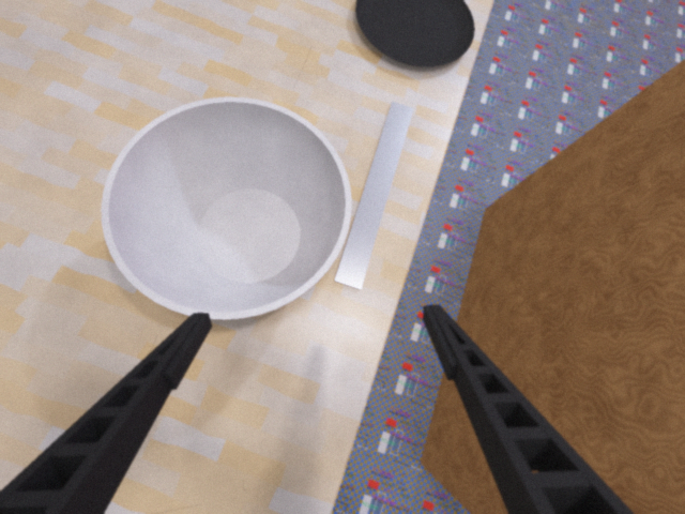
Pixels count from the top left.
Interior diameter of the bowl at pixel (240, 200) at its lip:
15.6 centimetres
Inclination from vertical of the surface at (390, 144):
90 degrees
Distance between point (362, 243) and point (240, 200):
12.1 centimetres
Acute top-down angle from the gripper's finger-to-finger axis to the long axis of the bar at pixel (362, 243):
71 degrees
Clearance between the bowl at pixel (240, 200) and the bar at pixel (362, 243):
3.1 centimetres
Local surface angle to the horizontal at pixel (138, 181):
77 degrees
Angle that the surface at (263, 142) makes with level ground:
67 degrees
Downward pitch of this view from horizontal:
73 degrees
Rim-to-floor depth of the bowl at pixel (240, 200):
7.5 centimetres
